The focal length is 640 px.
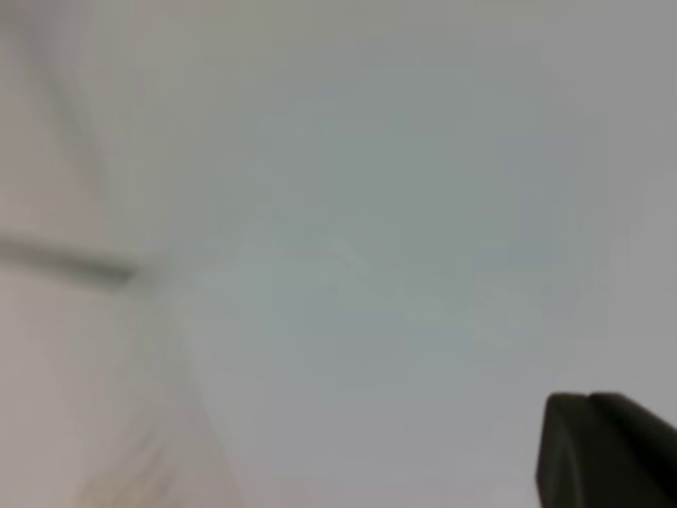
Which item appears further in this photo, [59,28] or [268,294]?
[59,28]

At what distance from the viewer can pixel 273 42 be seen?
716 mm

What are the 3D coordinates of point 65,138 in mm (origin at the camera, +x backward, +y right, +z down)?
(-871, -352, -181)

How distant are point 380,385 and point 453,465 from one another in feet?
0.312

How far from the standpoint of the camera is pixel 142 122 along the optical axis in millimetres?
830

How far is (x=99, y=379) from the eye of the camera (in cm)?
65.6

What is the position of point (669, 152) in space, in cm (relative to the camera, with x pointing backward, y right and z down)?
(-49.1, 25.9, -9.1)

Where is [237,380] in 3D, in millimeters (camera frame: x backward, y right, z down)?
(-688, -96, 115)

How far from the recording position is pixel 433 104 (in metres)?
0.592

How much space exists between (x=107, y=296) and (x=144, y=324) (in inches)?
2.31

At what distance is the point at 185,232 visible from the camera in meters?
0.753

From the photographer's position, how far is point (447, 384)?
1.810 feet

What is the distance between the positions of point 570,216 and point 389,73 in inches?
8.78

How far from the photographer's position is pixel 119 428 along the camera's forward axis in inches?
25.43

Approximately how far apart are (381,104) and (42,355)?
39.5cm

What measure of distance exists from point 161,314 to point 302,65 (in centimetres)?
33.3

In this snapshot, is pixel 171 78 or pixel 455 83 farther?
pixel 171 78

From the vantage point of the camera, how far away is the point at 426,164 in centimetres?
57.8

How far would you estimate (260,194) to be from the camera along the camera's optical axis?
694mm

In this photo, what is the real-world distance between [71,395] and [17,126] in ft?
1.270

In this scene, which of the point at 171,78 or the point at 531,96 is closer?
the point at 531,96
